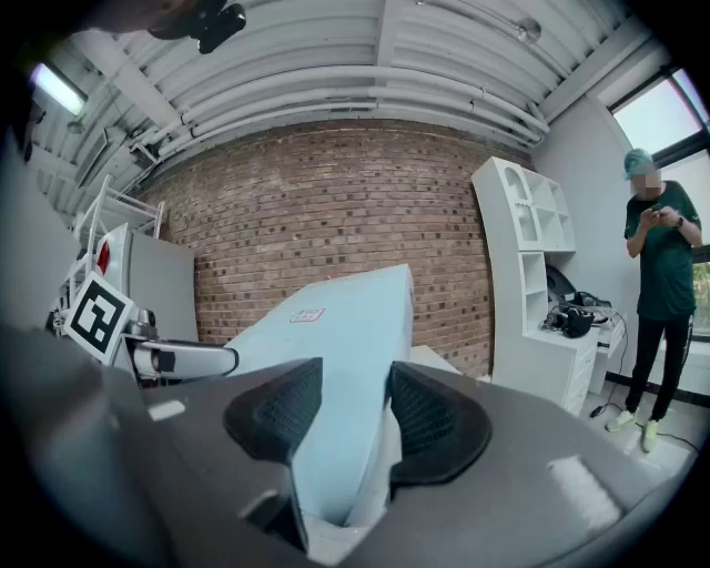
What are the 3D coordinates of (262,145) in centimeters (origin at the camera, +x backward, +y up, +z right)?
(-100.2, 106.6, -76.3)

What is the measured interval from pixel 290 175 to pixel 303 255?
1.938ft

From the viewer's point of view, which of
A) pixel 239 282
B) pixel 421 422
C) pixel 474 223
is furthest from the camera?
pixel 474 223

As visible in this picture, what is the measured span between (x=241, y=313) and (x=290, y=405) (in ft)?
3.795

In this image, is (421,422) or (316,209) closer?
(421,422)

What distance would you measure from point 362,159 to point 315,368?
131.1 cm

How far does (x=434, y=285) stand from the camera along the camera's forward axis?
40.06 inches

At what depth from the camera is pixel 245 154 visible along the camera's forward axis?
0.993 metres

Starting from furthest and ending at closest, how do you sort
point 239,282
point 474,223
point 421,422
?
point 474,223 > point 239,282 > point 421,422

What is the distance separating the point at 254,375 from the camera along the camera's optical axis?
6.3 centimetres

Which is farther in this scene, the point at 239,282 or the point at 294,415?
the point at 239,282

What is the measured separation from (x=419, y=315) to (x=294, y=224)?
97.5 centimetres

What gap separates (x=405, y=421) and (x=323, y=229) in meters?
1.033

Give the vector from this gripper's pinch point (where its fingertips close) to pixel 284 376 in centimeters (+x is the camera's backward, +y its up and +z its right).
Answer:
(3.9, 0.9, -2.7)

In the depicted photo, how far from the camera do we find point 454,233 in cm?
104.2

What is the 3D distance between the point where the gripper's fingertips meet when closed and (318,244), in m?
0.955

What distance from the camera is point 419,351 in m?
0.883

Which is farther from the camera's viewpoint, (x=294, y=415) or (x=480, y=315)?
(x=480, y=315)

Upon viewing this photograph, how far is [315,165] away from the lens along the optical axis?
1.013 metres

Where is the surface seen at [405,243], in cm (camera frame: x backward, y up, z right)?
(-102.0, 23.3, 29.3)

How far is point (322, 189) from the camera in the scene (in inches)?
39.66

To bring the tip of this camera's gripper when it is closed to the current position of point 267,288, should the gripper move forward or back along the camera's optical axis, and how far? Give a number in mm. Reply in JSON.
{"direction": "forward", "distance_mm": 857}

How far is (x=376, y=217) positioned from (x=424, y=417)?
106.4cm

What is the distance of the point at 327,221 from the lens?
1.000 meters

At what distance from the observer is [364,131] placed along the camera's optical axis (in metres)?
1.045

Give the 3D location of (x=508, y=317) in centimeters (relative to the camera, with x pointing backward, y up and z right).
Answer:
(-84.3, -23.8, 95.3)

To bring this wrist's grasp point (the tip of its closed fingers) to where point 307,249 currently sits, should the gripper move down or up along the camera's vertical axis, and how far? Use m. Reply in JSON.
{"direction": "up", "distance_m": 0.245}
